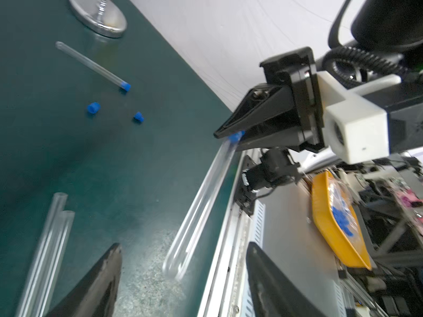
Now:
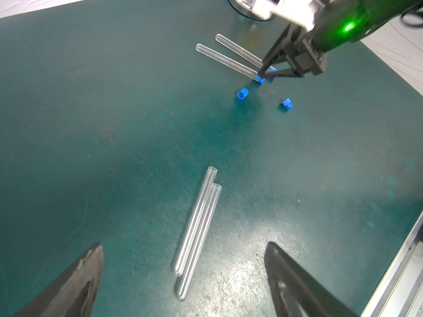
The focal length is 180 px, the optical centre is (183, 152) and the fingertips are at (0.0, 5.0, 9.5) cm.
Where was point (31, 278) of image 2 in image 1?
out of view
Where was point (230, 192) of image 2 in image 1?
[87, 215]
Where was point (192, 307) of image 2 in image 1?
out of view
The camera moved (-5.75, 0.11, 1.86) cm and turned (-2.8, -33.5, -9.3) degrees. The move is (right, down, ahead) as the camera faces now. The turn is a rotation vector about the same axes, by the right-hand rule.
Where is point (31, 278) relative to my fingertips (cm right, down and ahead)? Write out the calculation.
In image 1: out of view, so can't triangulate
Estimated depth ≈ 21.5 cm
Right of the camera ≈ -18.2 cm
Down from the camera ≈ 14.2 cm
Offset = (right, down, depth) - fingertips = (-18.2, 14.2, 21.5) - (0.0, 5.0, 9.5) = (-18.2, 9.2, 12.0) cm
Between the fingers? no
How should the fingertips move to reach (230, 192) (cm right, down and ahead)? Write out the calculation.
In image 1: (87, 215)
Lens distortion: small
Corrected for the turn = (87, 215) rotated by (2.8, 33.5, 9.3) degrees = (193, 192)
Parallax in x = 193 - 230 = -37 px
Pixels from centre = 193 - 183 = 10 px
Depth = (focal length · move right - pixels from centre · move ahead) / parallax = (180 · (-5.75) - 10 · 1.86) / (-37) = (-1035 - 18.6) / (-37) = -1053.6 / (-37) = 28.5 cm
Right of the camera ≈ 7.4 cm
Down from the camera ≈ 6.0 cm
Offset = (right, down, depth) - fingertips = (7.4, 6.0, 28.5) - (0.0, 5.0, 9.5) = (7.4, 1.0, 19.0) cm
Between the fingers? no
